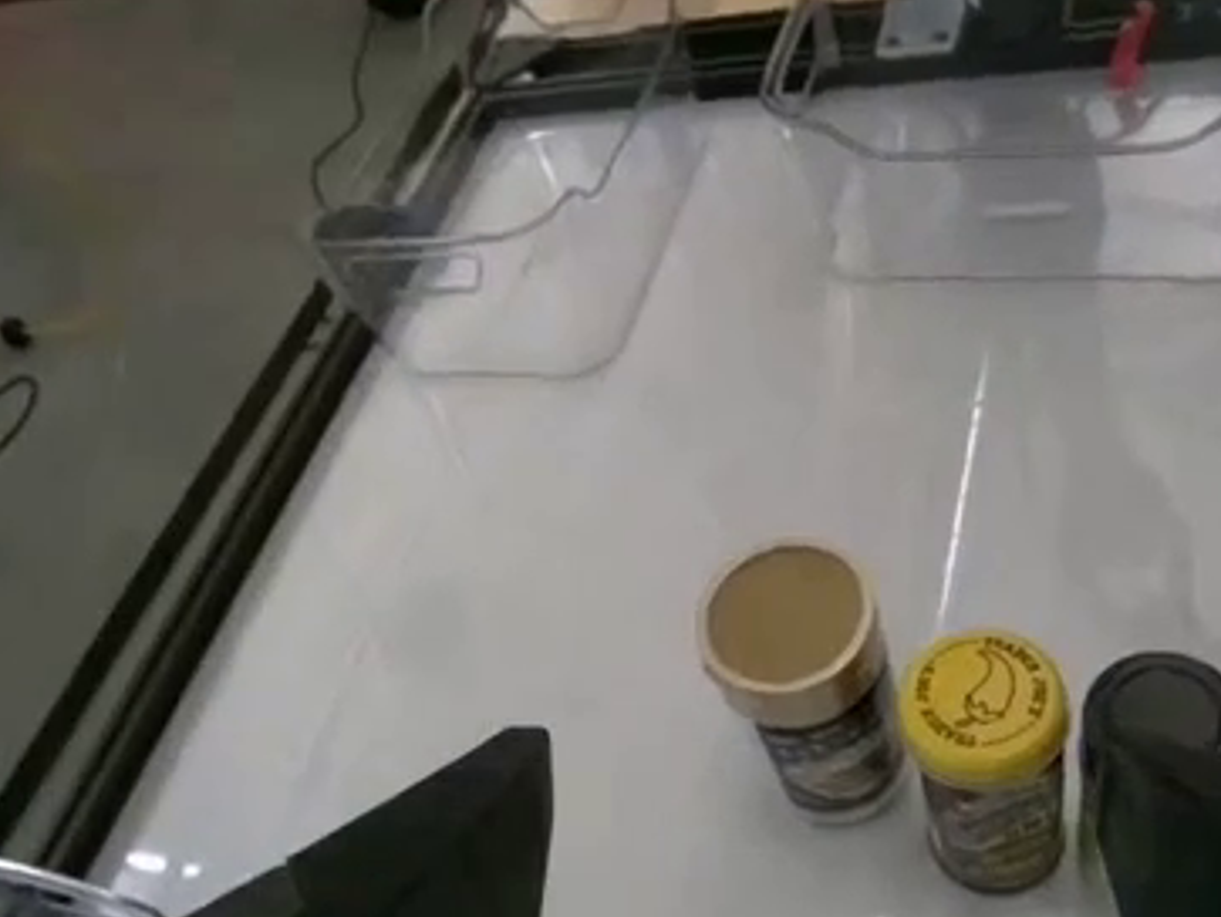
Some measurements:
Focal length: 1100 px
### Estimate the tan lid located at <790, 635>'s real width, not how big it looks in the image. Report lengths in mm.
My estimate is 58 mm.

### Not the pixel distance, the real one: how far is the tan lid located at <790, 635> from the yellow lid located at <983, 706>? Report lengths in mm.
Roughly 65 mm in a straight line.

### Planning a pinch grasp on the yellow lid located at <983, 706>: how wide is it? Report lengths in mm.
Close to 47 mm.

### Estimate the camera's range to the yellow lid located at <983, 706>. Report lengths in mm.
I'd estimate 317 mm.

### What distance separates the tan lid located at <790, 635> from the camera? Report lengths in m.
Estimated at 0.347 m.

